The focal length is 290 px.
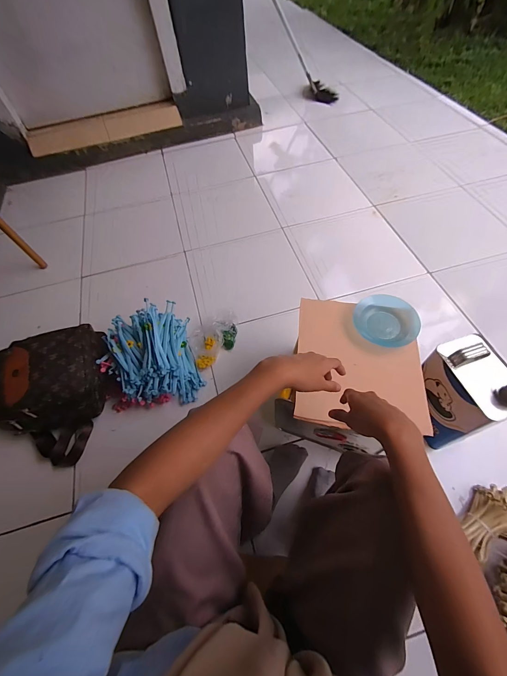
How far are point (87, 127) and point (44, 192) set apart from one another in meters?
0.354

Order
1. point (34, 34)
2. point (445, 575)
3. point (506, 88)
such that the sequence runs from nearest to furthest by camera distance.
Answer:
point (445, 575), point (34, 34), point (506, 88)

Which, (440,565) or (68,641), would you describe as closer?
(68,641)

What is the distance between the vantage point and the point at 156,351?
2.480ft

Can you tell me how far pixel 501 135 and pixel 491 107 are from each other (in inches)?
31.39

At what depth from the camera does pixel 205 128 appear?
1.481 m

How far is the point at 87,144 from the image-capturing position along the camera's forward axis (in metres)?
1.384

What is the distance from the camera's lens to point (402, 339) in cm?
59.0

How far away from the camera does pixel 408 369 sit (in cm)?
56.9

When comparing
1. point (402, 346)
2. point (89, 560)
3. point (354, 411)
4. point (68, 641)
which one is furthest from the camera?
point (402, 346)

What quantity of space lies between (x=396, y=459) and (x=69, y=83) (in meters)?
1.764

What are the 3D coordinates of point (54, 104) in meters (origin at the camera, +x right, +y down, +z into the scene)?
(-0.856, -1.005, 1.282)

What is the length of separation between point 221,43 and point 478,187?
123.6 centimetres

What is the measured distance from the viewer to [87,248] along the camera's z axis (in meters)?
1.152

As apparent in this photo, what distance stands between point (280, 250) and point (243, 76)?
956 mm

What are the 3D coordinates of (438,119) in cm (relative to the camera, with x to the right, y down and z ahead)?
(95.0, -112.0, 151.7)

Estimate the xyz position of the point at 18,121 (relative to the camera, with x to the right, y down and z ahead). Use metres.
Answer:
(-1.011, -0.932, 1.284)

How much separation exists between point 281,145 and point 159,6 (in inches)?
32.07

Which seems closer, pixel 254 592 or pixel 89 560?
pixel 89 560

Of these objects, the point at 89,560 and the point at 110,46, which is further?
the point at 110,46

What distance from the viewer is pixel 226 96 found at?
4.693 feet

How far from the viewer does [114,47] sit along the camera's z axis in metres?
1.210

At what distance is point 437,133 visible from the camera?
149.9cm
